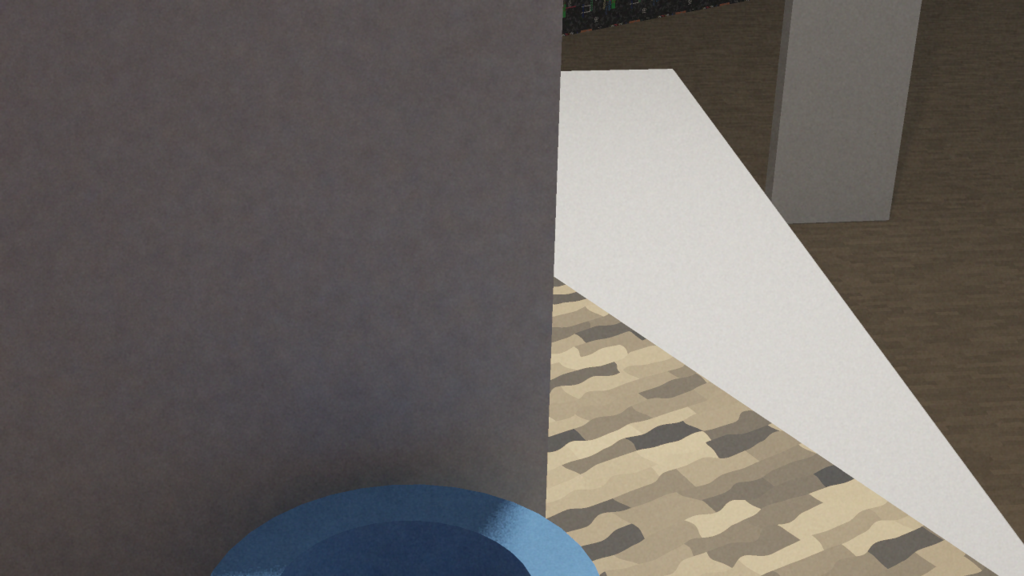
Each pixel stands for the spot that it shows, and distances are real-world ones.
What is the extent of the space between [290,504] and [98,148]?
0.443 feet

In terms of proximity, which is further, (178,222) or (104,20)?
(178,222)

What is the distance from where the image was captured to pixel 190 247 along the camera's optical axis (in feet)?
1.341

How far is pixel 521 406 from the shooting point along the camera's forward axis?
1.501 ft

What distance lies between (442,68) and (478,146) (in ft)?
0.088

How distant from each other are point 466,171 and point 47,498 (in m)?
0.167

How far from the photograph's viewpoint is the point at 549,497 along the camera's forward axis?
1.712ft

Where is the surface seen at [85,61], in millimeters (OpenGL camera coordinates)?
(-116, 62, -379)

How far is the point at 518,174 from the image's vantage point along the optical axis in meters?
0.421

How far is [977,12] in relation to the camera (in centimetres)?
392.7

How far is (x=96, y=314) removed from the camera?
41.2 centimetres

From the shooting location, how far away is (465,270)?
0.431m

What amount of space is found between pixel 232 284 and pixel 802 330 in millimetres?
318

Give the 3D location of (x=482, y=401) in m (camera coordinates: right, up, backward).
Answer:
(-0.010, -0.037, -0.454)

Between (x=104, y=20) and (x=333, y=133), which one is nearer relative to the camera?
(x=104, y=20)

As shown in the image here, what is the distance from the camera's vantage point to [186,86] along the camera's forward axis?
38.7 cm

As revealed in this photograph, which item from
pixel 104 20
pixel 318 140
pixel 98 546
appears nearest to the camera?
pixel 104 20

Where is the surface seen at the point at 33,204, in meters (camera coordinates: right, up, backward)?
(-0.135, 0.024, -0.393)

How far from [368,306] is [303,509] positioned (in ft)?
0.217

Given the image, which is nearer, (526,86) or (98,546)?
(526,86)

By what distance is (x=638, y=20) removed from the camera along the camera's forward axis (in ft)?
12.393

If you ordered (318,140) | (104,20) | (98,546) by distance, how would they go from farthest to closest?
(98,546) → (318,140) → (104,20)

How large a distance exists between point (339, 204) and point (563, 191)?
0.389 m
